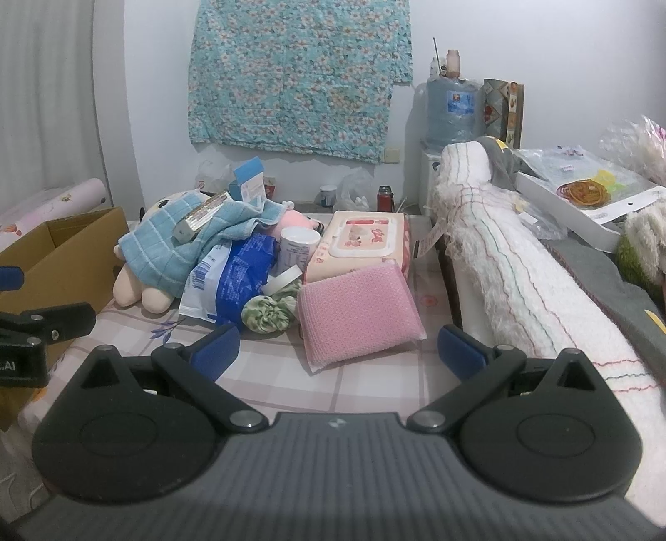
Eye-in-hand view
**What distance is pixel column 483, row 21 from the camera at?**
roughly 122.7cm

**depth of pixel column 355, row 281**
roughly 30.6cm

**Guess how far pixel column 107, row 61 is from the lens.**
roughly 105.3cm

